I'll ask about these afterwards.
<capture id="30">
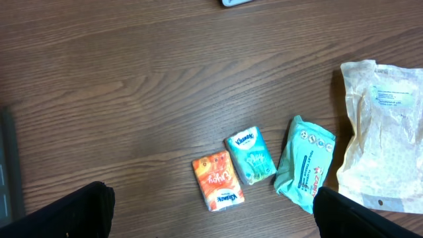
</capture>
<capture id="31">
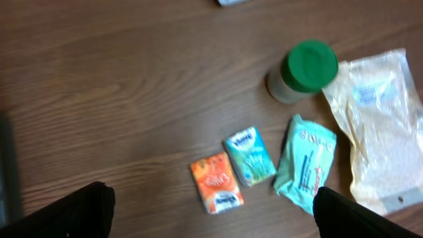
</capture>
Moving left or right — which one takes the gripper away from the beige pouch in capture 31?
left

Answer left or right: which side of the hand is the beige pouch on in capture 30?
right

